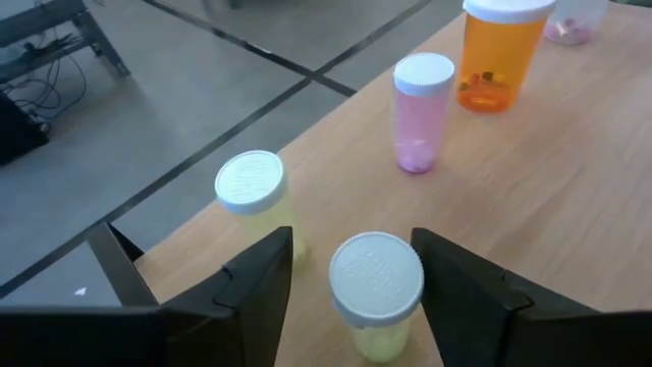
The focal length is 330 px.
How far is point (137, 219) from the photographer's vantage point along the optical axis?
5.026 feet

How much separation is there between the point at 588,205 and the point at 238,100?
2056 millimetres

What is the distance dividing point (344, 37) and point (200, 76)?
105.0 cm

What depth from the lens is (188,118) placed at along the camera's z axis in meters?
1.99

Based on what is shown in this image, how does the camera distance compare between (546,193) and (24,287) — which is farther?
(24,287)

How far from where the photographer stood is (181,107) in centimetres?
207.0

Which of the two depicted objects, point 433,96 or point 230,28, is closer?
point 433,96

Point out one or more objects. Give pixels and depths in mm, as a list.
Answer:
- wide orange bottle (500, 48): 182 mm
- yellowish bottle (376, 294): 80 mm
- pink bottle (421, 110): 157 mm

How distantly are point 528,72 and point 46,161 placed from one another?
8.108 feet

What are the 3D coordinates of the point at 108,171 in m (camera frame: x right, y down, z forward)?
(-1.198, -0.080, 1.783)

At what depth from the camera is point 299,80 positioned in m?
2.06

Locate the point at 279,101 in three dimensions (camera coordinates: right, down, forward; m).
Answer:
(-0.288, -0.503, 1.953)

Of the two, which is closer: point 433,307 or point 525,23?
point 433,307

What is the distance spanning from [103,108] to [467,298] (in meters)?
2.69

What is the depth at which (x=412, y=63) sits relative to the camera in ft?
0.51

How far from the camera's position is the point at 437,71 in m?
0.15

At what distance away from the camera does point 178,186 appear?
5.357 ft

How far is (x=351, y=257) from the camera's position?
0.09 metres
